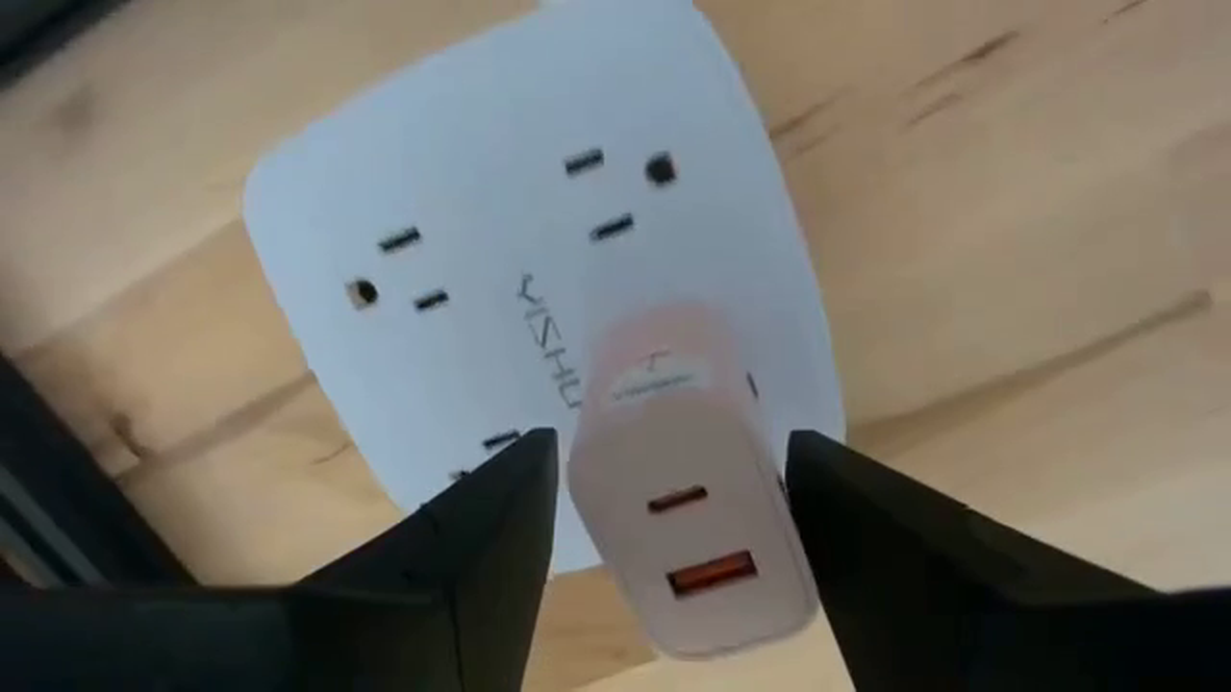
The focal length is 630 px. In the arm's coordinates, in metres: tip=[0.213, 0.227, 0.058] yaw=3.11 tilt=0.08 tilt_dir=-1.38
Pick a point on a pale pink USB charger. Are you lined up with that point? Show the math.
Pale pink USB charger: pixel (672, 479)
Spot straight below the gripper: (678, 461)
Error right in the picture ≈ -0.003 m
Error up in the picture ≈ 0.008 m (measured parallel to the ground, though from here the point appears below the landing spot)
Picture right, in the arm's axes = (cos(yaw), sin(yaw)) = (cos(3.11), sin(3.11)) = (-1.000, 0.032)
Picture up, in the arm's axes = (-sin(yaw), cos(yaw)) = (-0.032, -1.000)
Move = error right × picture right + error up × picture up = -0.003 × (-1.000, 0.032) + 0.008 × (-0.032, -1.000) = (0.003, -0.008) m
Goal = tip + move = (0.213, 0.227) + (0.003, -0.008) = (0.216, 0.219) m
Length of the move = √(0.003² + (-0.008)²) = 0.009 m
Lined up (within 0.02 m)? 0.009 < 0.02, so yes
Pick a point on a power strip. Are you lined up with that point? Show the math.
Power strip: pixel (481, 250)
Spot straight below the gripper: (678, 461)
Error right in the picture ≈ -0.037 m
Error up in the picture ≈ 0.035 m
Picture right, in the arm's axes = (cos(yaw), sin(yaw)) = (cos(3.11), sin(3.11)) = (-1.000, 0.032)
Picture up, in the arm's axes = (-sin(yaw), cos(yaw)) = (-0.032, -1.000)
Move = error right × picture right + error up × picture up = -0.037 × (-1.000, 0.032) + 0.035 × (-0.032, -1.000) = (0.036, -0.036) m
Goal = tip + move = (0.213, 0.227) + (0.036, -0.036) = (0.249, 0.191) m
Length of the move = √(0.036² + (-0.036)²) = 0.051 m
Lined up (within 0.02 m)? 0.051 ≥ 0.02, so no
